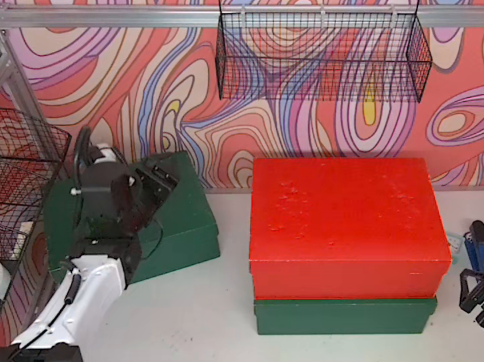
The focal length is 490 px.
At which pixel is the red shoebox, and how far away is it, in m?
(318, 229), 0.869 m
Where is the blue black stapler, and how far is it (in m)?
(477, 243), 1.076 m
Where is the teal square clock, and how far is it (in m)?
(457, 250), 1.079 m
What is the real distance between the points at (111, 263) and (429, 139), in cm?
82.9
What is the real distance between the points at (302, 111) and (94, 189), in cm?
58.5
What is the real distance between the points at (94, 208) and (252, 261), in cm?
26.1
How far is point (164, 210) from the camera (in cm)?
82.8
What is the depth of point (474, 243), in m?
1.079
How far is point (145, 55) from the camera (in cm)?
99.2
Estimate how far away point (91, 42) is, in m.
0.969
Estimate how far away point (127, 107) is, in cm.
107.9
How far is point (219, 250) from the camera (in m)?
1.094
